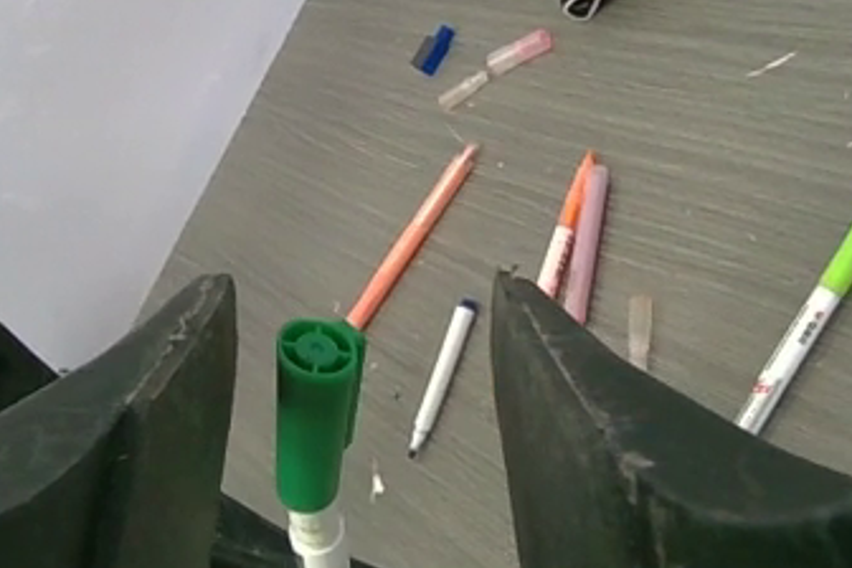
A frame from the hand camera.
Is the pink cap at (531,44) positioned less than 100 cm from the arm's fingertips?
(A) Yes (B) No
Answer: (A)
left/right distance from the fingertips to the green cap at (318,351)
Answer: Left: 0.5 cm.
